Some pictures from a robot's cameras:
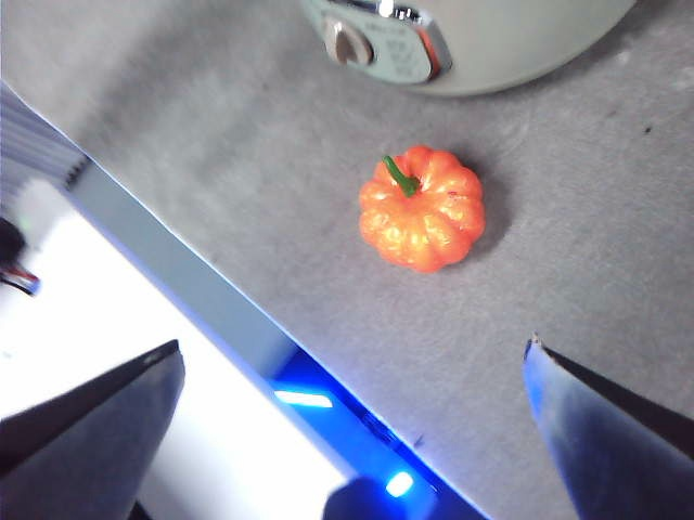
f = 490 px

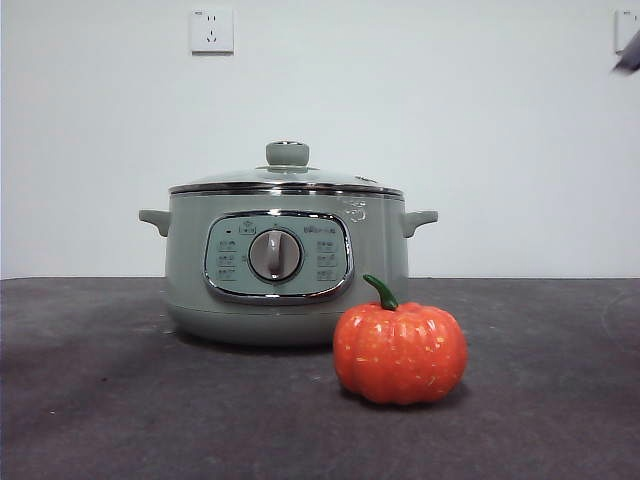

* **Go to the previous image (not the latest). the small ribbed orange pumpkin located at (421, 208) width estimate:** 3.1in.
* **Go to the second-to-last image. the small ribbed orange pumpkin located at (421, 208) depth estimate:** 11.9in.
